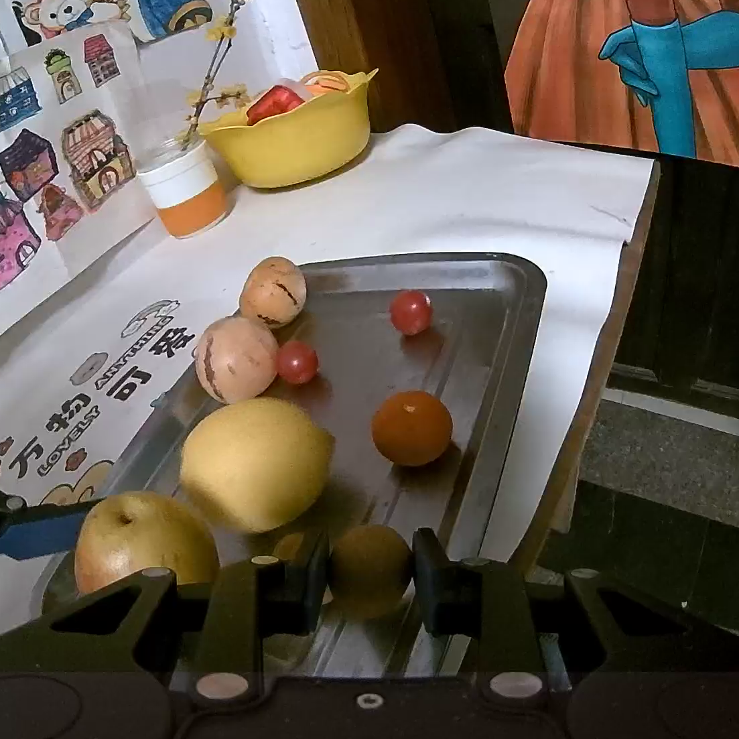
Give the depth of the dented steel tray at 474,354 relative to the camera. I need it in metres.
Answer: approx. 0.258 metres
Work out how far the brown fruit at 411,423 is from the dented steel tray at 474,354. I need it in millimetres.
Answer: approx. 76 millimetres
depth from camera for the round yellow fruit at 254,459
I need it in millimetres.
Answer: approx. 185 millimetres
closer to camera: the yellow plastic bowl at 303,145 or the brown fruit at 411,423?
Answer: the brown fruit
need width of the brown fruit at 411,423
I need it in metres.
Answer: approx. 0.034 metres
